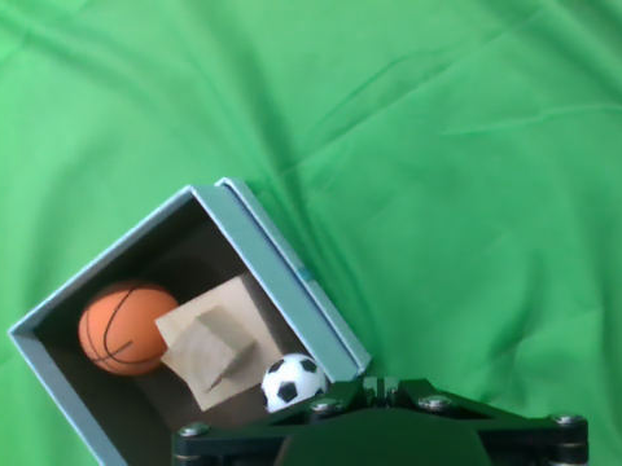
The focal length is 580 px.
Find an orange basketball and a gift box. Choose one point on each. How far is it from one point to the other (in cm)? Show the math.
Orange basketball: pixel (126, 329), depth ≈ 34.9 cm
Gift box: pixel (297, 280), depth ≈ 37.6 cm
Gap across the image ≈ 10.0 cm
Depth gap = 37.6 - 34.9 = 2.7 cm
Total distance = √(gap across the image² + depth gap²) = √(10.0² + 2.7²) = 10.4 cm
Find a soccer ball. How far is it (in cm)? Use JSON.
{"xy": [292, 381], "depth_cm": 30.7}
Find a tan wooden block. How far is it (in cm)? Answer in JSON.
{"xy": [217, 343], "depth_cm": 31.0}
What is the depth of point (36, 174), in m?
0.420
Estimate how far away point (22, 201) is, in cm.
42.2
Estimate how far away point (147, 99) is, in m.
0.406
